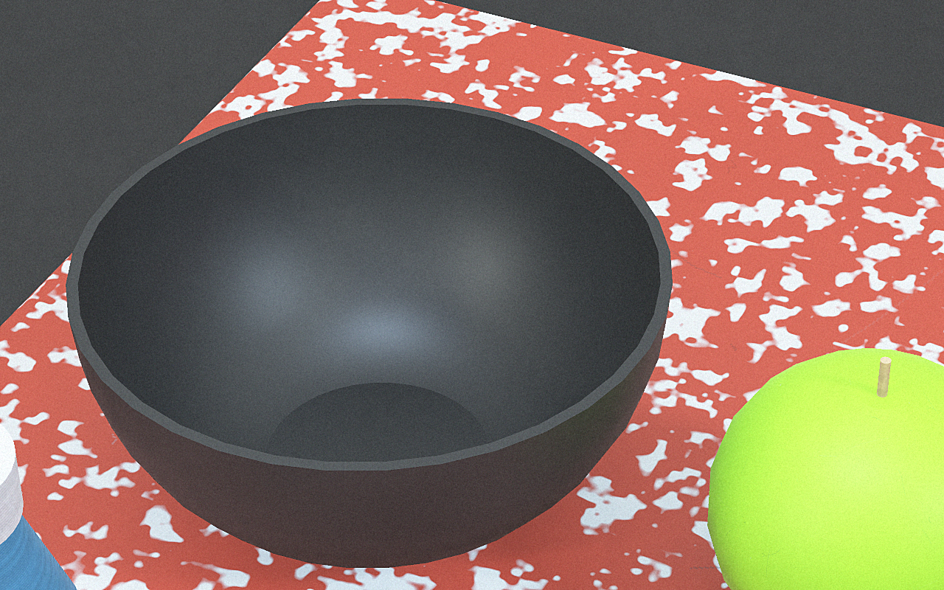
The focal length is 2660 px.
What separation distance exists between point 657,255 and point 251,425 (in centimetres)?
12.2

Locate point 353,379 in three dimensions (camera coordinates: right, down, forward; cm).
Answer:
(-3.2, 2.3, 72.6)

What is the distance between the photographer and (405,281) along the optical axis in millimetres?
735

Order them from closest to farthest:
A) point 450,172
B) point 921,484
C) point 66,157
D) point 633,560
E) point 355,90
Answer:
point 921,484 → point 633,560 → point 450,172 → point 355,90 → point 66,157

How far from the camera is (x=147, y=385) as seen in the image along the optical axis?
2.271ft

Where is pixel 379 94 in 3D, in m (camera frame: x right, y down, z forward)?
(-0.029, -0.063, 0.843)

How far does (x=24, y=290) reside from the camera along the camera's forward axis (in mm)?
2287

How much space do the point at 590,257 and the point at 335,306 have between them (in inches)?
2.96

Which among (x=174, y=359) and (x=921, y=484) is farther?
(x=174, y=359)

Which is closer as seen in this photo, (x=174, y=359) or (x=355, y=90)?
(x=174, y=359)

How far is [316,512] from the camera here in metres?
0.62

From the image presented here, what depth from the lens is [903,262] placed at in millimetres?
772

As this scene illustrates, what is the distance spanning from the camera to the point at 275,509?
2.029ft

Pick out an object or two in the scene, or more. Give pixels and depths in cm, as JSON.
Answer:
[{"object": "bowl", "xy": [370, 324], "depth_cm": 73.4}]

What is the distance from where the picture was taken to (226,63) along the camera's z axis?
8.402ft

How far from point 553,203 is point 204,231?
9.4 centimetres

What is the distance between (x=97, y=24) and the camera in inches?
103.07

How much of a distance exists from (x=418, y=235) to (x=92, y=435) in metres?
0.10
